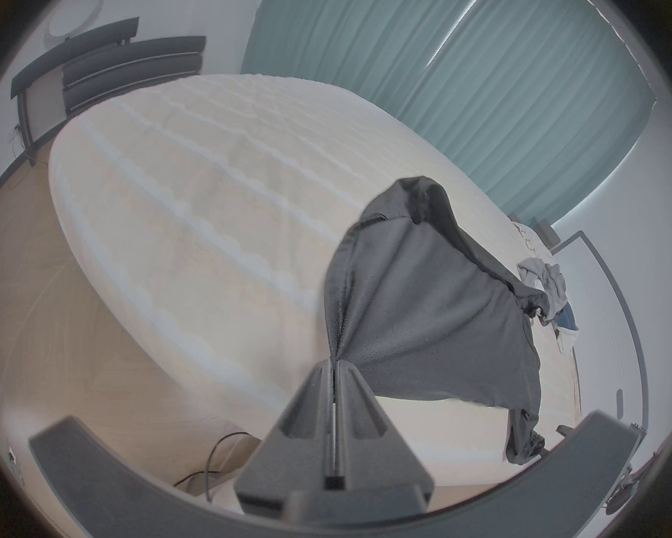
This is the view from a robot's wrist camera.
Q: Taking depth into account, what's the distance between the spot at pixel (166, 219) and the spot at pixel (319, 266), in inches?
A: ~5.5in
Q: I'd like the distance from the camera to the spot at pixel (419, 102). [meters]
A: ~1.054m
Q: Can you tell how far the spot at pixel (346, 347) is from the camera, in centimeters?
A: ~12.8cm
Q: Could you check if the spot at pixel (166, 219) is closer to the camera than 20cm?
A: yes
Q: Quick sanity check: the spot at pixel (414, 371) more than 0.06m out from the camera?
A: yes
